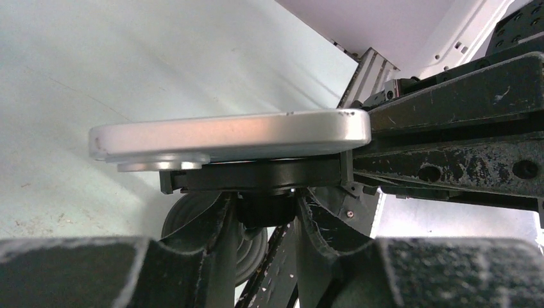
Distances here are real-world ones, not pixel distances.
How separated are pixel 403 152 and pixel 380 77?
55.5cm

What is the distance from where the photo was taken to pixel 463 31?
0.34 metres

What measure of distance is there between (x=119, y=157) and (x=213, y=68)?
0.40 metres

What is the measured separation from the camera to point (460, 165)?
11.6 centimetres

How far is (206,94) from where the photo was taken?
408mm

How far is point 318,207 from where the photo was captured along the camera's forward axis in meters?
0.10

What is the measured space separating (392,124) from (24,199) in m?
0.33

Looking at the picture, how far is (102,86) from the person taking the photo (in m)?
0.35

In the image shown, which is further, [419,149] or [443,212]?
[443,212]

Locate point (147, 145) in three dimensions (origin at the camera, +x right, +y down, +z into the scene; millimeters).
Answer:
(-30, -2, 64)

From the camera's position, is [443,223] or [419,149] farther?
[443,223]

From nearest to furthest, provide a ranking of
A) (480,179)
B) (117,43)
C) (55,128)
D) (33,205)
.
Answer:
(480,179), (33,205), (55,128), (117,43)

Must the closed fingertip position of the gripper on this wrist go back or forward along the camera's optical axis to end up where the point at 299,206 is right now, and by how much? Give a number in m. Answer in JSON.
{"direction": "back", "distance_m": 0.042}

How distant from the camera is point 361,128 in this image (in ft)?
0.21

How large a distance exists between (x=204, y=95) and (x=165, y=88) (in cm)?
5.4

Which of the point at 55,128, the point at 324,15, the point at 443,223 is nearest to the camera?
the point at 55,128

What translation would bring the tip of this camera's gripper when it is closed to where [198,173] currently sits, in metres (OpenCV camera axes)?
(-0.030, -0.010, -0.032)

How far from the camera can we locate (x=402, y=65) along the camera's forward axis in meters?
0.67

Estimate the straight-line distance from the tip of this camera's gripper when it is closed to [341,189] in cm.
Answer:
29.1

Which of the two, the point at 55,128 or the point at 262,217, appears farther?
the point at 55,128

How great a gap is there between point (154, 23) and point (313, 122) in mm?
463

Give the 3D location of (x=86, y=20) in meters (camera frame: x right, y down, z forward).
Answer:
(-0.263, -0.189, 0.384)

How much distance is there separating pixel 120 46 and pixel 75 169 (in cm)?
19.2

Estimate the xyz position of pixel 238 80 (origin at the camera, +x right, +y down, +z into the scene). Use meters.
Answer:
(-0.057, -0.120, 0.447)

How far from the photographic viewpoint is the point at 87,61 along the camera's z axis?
0.36 metres

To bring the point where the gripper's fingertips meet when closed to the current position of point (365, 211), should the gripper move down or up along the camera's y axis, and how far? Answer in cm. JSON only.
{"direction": "down", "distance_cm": 6.9}

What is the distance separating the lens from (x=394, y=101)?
0.437 ft
